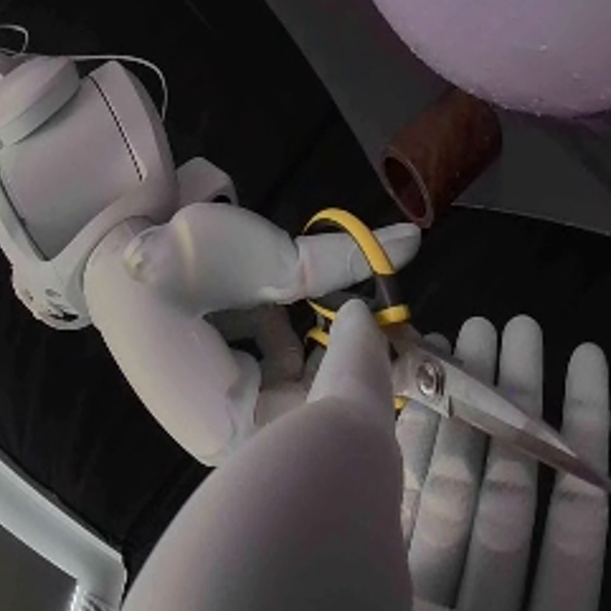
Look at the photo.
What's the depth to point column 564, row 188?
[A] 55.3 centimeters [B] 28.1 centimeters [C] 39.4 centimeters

B

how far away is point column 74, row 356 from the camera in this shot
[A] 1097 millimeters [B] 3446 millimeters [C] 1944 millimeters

A

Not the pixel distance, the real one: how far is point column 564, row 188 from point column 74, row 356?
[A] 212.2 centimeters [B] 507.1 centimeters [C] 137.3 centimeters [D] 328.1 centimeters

C

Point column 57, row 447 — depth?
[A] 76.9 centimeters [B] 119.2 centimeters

B

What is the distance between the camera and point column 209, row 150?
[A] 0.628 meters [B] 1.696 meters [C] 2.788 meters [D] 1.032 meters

D

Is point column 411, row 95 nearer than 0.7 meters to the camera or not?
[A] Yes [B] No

A

